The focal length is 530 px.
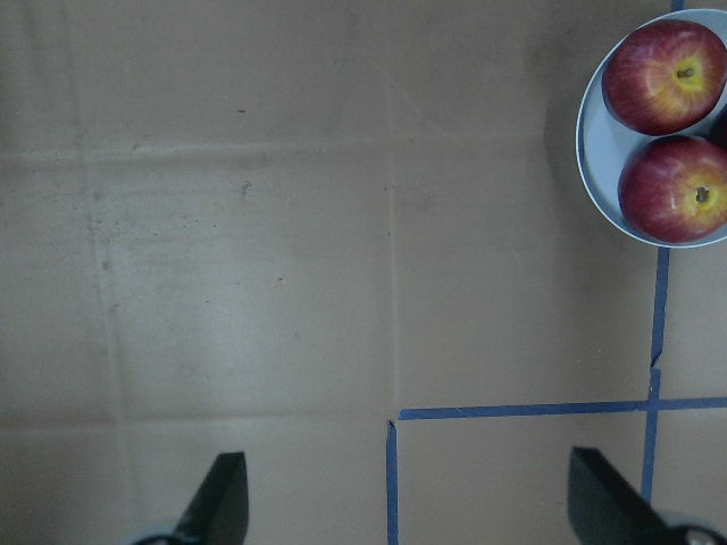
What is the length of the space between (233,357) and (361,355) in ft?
0.369

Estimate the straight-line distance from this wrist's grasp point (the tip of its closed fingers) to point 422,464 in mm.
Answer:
347

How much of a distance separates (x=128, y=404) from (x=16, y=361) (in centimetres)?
10.3

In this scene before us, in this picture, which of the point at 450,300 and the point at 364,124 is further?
the point at 450,300

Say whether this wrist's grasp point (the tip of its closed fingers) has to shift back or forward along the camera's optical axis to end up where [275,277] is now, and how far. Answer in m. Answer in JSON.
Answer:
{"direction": "forward", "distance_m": 0.290}

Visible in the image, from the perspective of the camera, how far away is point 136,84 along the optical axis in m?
0.420

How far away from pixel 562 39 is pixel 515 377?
284 mm

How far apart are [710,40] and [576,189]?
134 mm

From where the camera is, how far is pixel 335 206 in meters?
0.439

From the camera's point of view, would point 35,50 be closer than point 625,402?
Yes

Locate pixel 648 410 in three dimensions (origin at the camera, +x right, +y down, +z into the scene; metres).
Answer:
(0.256, 0.123, 0.476)

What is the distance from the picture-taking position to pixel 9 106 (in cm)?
42.1

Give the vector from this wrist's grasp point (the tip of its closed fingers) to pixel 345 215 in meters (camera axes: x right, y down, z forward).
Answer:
(-0.028, -0.107, 0.280)

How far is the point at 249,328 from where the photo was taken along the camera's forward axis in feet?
1.503

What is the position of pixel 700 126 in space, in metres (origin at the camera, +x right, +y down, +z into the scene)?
(0.262, -0.116, 0.410)

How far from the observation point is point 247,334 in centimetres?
45.9

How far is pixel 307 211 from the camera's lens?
440mm

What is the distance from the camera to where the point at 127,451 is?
18.79 inches

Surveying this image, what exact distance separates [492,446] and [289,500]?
0.638 feet

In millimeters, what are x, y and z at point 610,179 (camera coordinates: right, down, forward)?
(200, -77, 429)

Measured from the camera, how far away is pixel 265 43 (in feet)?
1.362

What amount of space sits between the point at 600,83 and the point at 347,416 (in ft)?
1.137

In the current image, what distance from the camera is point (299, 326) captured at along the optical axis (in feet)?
1.504

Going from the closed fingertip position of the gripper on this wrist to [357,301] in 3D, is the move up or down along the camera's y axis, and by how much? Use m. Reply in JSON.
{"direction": "up", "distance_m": 0.034}

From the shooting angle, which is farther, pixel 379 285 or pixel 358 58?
pixel 379 285
